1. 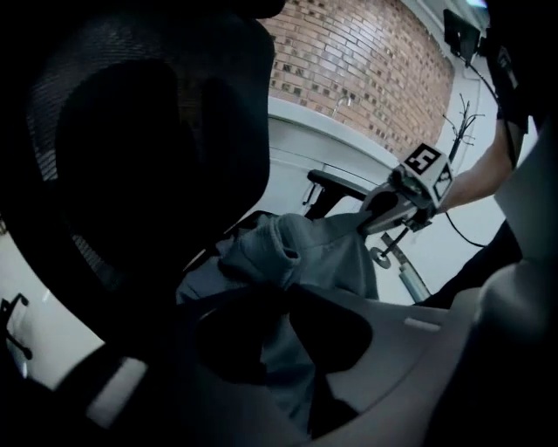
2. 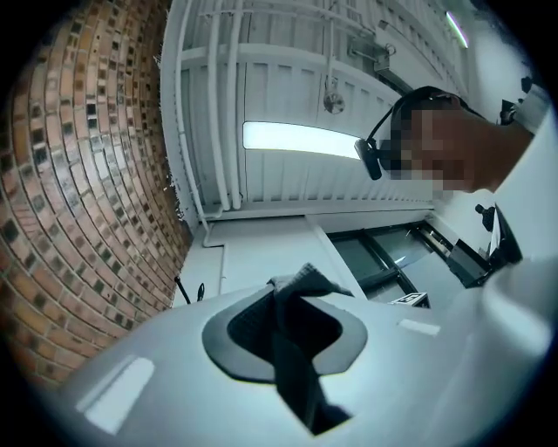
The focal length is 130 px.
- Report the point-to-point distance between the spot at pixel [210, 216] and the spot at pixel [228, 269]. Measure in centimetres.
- 52.8 cm
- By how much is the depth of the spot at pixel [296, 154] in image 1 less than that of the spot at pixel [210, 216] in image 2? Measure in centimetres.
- 73.5 cm
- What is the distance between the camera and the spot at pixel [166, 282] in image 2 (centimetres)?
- 67.9 cm
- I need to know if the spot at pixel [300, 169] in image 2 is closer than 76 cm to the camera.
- nope
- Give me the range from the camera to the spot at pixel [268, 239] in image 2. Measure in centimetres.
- 129.7 cm
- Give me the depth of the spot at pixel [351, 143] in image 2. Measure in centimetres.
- 94.1 cm
